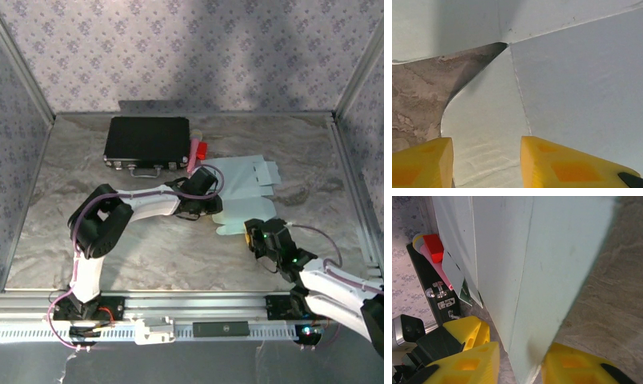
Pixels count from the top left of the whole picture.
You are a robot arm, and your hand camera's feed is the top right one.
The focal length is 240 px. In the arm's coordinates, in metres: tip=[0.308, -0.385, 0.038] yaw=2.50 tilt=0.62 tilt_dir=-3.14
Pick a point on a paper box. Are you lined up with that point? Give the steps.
Paper box: pixel (486, 115)
Spot straight below the gripper: (466, 134)
Error right in the image: about 0.010 m
Error up in the image: about 0.008 m
Image right, in the arm's axes = (cos(yaw), sin(yaw)) = (cos(2.50), sin(2.50)) = (-0.801, 0.598)
Image up, in the arm's axes = (-sin(yaw), cos(yaw)) = (-0.598, -0.801)
Move = error right * image right + error up * image up = 0.010 * (-0.801, 0.598) + 0.008 * (-0.598, -0.801) = (-0.013, 0.000) m
Target = tip + move = (0.308, -0.385) + (-0.013, 0.000) = (0.295, -0.385) m
Length of the move = sqrt((-0.013)^2 + 0.000^2) = 0.013 m
Lined up (within 0.02 m)? 0.013 < 0.02, so yes
